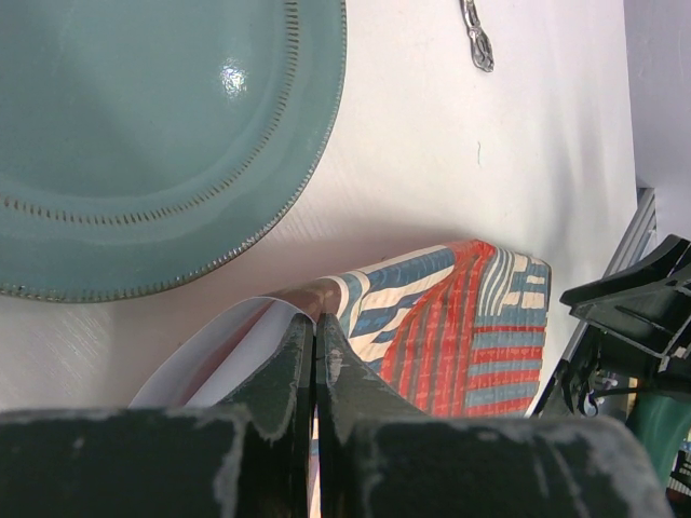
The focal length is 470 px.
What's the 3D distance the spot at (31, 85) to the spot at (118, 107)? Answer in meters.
~0.028 m.
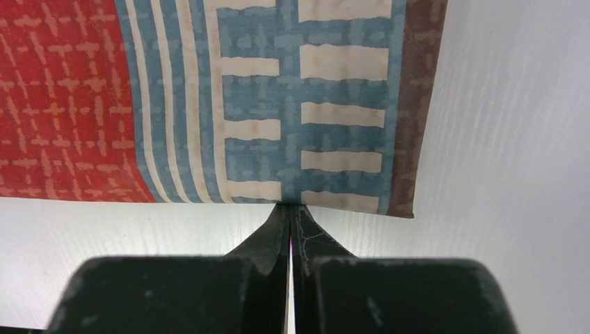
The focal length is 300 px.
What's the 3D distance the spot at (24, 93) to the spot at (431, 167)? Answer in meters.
~0.189 m.
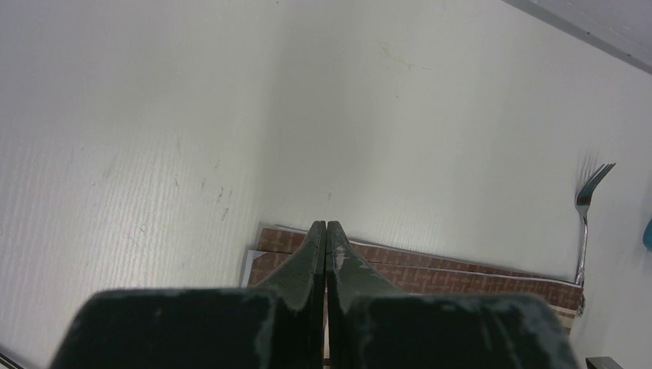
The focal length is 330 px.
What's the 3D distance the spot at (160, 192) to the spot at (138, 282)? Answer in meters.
~0.073 m.
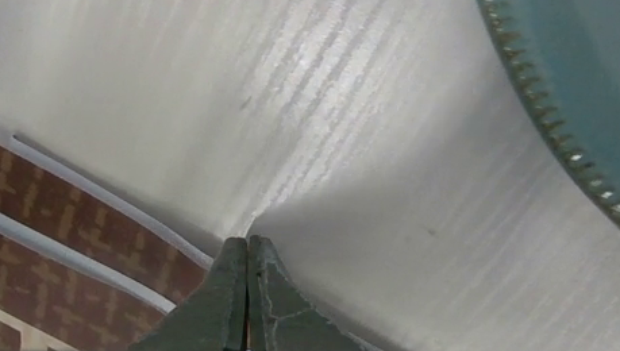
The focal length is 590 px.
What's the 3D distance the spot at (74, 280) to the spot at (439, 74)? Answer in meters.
~0.116 m.
